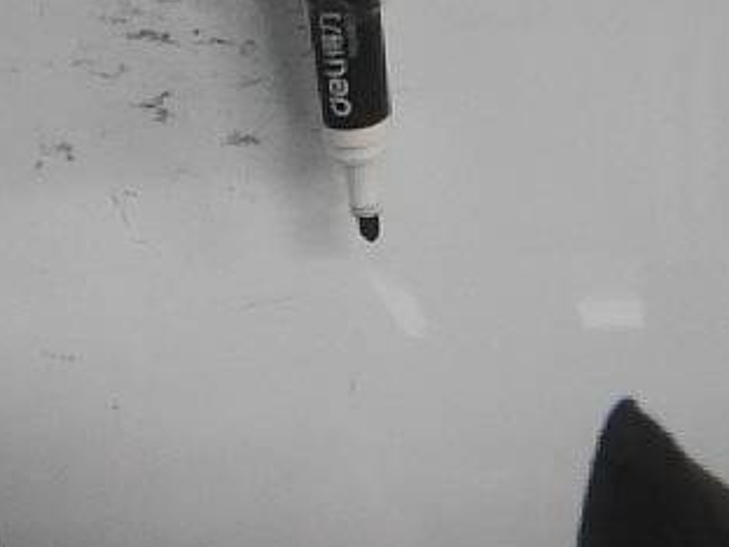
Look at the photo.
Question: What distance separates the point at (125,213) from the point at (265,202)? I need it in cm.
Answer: 3.2

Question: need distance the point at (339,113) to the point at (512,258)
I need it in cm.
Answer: 7.4

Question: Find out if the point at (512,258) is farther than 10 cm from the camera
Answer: yes

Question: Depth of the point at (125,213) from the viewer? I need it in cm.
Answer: 25.6

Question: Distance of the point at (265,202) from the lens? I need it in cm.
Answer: 25.9

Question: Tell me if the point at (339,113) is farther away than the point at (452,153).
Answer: no

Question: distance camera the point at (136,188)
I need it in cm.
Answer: 25.3

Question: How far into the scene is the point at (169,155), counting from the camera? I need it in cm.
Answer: 25.0

